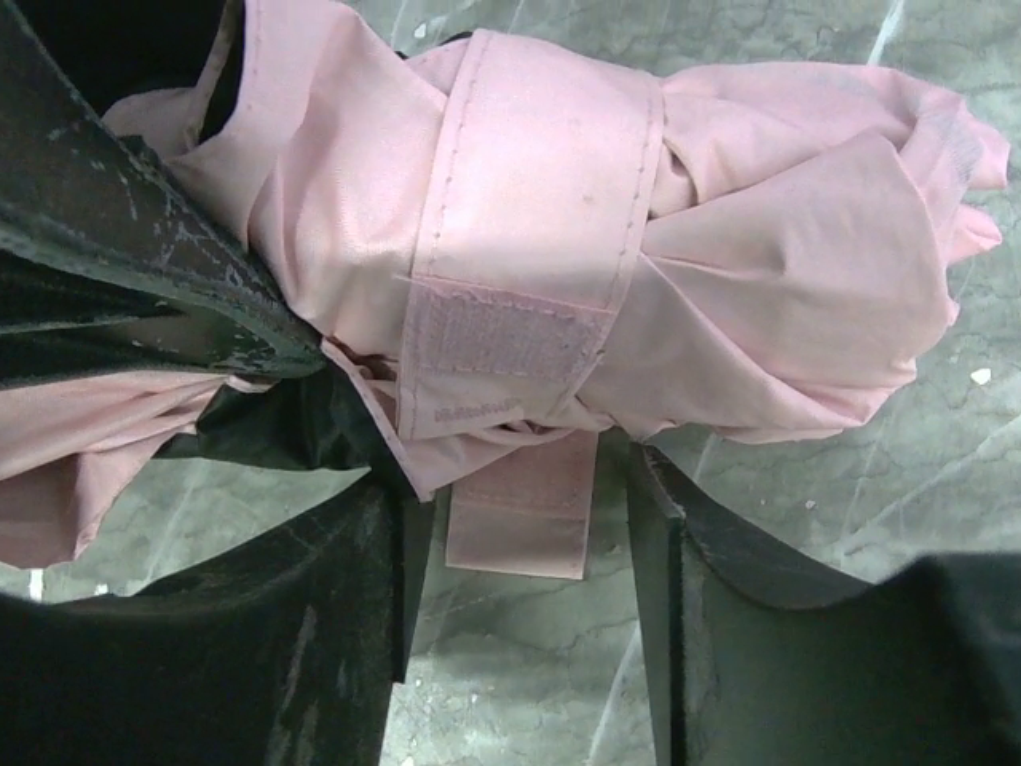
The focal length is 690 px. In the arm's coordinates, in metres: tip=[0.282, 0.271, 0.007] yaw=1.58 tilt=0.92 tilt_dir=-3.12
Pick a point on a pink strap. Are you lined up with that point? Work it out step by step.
Pink strap: at (524, 498)
Where the gripper would land if lowered straight down: (531, 466)
Error right in the image ≈ -0.002 m
Error up in the image ≈ -0.007 m
Image right, in the arm's axes = (cos(yaw), sin(yaw)) = (cos(1.58), sin(1.58)) = (-0.009, 1.000)
Image up, in the arm's axes = (-sin(yaw), cos(yaw)) = (-1.000, -0.009)
Move = error right · image right + error up · image up = -0.002 · (-0.009, 1.000) + (-0.007) · (-1.000, -0.009) = (0.007, -0.002) m
Target = tip + move = (0.282, 0.271) + (0.007, -0.002) = (0.289, 0.269) m
Length of the move = √(0.007² + (-0.002)²) = 0.007 m
Lined up (within 0.02 m)? 0.007 < 0.02, so yes
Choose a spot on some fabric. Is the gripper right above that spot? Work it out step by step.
Fabric: at (586, 246)
Where the gripper would land if lowered straight down: (531, 466)
Error right in the image ≈ 0.011 m
Error up in the image ≈ 0.035 m
Image right, in the arm's axes = (cos(yaw), sin(yaw)) = (cos(1.58), sin(1.58)) = (-0.009, 1.000)
Image up, in the arm's axes = (-sin(yaw), cos(yaw)) = (-1.000, -0.009)
Move = error right · image right + error up · image up = 0.011 · (-0.009, 1.000) + 0.035 · (-1.000, -0.009) = (-0.035, 0.011) m
Target = tip + move = (0.282, 0.271) + (-0.035, 0.011) = (0.247, 0.282) m
Length of the move = √((-0.035)² + 0.011²) = 0.037 m
Lined up (within 0.02 m)? 0.037 ≥ 0.02, so no
